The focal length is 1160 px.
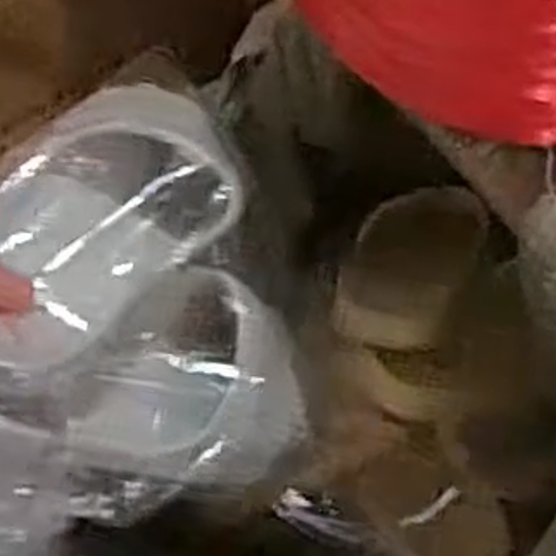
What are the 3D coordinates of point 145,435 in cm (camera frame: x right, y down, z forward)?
(-6.9, 8.2, 60.8)

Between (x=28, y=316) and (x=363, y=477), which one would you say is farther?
(x=363, y=477)

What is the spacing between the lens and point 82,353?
0.583m

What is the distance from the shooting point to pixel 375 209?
809 mm

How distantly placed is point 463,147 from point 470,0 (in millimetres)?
74

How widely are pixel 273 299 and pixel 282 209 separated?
0.203 feet

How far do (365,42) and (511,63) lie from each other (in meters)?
0.077

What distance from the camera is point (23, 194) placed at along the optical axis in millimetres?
581

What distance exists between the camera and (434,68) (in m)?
0.603

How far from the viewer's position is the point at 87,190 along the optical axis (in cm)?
60.4

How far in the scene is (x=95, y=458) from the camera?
597mm

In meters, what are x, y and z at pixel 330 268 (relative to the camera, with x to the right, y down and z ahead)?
(0.037, -0.007, 0.806)

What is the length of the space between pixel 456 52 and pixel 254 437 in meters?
0.235

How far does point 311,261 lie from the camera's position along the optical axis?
802 mm

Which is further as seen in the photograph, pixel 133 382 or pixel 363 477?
pixel 363 477

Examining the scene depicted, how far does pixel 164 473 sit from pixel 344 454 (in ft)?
0.777

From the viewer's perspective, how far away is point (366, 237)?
80.9 centimetres

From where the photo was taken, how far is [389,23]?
592mm

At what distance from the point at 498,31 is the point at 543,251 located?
12.2 centimetres

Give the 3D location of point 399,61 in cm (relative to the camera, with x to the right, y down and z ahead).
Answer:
(6.4, -11.4, 60.5)
